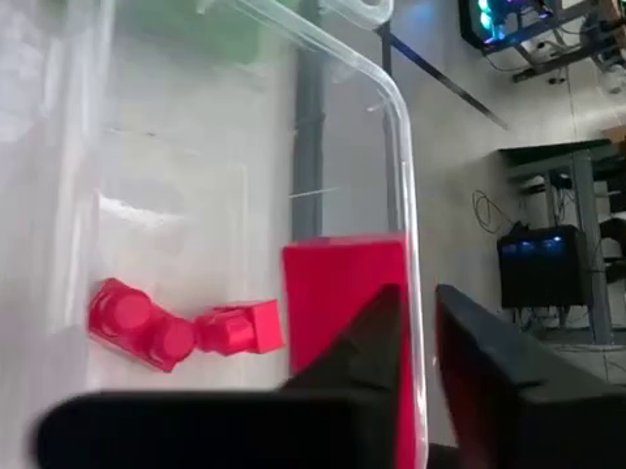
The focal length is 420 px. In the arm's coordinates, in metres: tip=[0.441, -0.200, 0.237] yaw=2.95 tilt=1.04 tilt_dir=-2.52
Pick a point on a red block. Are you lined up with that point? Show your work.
Red block: at (129, 321)
Where the gripper would land if it went straight down: (90, 343)
Offset right in the picture ≈ 0.009 m
Offset up in the picture ≈ 0.012 m
Picture right, in the arm's axes = (cos(yaw), sin(yaw)) = (cos(2.95), sin(2.95)) = (-0.982, 0.190)
Picture up, in the arm's axes = (-sin(yaw), cos(yaw)) = (-0.190, -0.982)
Move = offset right × picture right + offset up × picture up = 0.009 × (-0.982, 0.190) + 0.012 × (-0.190, -0.982) = (-0.011, -0.010) m
New position = tip + move = (0.441, -0.200) + (-0.011, -0.010) = (0.430, -0.210) m
Length of the move = √((-0.011)² + (-0.010)²) = 0.015 m
Lined up (within 0.02 m)? 0.015 < 0.02, so yes
